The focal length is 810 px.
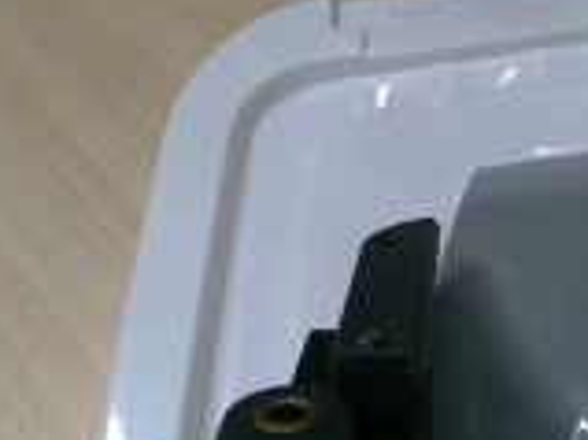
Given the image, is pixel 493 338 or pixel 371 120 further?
pixel 371 120

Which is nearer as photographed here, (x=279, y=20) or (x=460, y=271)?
(x=460, y=271)

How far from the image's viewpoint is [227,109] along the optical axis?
7.31 inches

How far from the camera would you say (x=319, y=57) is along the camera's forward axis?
185mm

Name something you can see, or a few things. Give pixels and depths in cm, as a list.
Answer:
- lid (275,153): 18.1 cm

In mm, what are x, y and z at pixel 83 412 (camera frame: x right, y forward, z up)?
(-40, 169, -38)

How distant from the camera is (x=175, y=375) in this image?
151mm

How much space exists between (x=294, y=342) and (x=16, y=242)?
0.08 metres

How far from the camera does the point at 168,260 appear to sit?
0.17 metres

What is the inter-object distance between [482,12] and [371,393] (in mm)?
127

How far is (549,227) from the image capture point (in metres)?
0.09

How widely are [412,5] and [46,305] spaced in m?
0.11

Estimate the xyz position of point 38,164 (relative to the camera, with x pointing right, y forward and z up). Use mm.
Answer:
(-62, 214, 14)

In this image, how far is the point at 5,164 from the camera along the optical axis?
0.22 m

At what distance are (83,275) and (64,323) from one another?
12mm

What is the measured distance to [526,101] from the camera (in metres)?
0.16

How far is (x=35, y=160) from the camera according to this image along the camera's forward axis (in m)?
0.21

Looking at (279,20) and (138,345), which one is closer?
(138,345)
